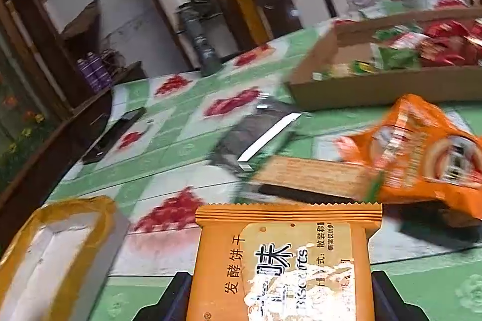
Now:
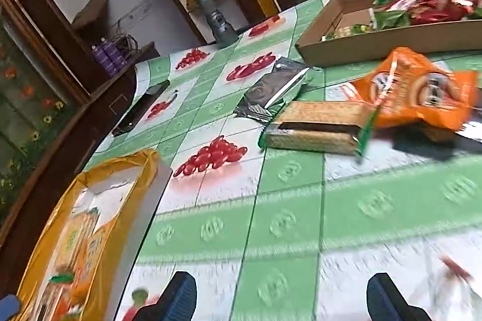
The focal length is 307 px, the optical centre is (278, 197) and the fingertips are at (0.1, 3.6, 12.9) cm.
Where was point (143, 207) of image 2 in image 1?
[95, 264]
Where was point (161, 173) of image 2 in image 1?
[118, 226]
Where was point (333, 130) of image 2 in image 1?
[323, 202]
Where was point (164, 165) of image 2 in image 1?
[122, 217]
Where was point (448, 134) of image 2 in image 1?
[472, 221]
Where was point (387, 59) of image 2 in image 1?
[393, 108]
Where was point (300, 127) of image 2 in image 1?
[283, 193]
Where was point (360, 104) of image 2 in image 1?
[359, 168]
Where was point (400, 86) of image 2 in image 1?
[412, 150]
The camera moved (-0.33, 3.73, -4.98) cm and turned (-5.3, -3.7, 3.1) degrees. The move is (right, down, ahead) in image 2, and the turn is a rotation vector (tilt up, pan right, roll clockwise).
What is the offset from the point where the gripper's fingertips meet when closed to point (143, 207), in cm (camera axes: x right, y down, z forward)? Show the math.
In image 1: (95, 264)
Lens distortion: too large to triangulate
Depth: about 28.8 cm
Right of the camera: about -13.6 cm
Down from the camera: about 1.1 cm
Offset = (right, down, depth) - fingertips = (-13.6, 1.1, 28.8) - (0.1, 3.6, 12.9) = (-13.7, -2.5, 15.9) cm
Between the fingers? no
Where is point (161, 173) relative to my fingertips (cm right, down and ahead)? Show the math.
In image 1: (118, 226)
Lens distortion: too large to triangulate
Depth: about 32.2 cm
Right of the camera: about -12.9 cm
Down from the camera: about -2.7 cm
Offset = (right, down, depth) - fingertips = (-12.9, -2.7, 32.2) - (0.1, 3.6, 12.9) = (-13.0, -6.3, 19.3) cm
Between the fingers? no
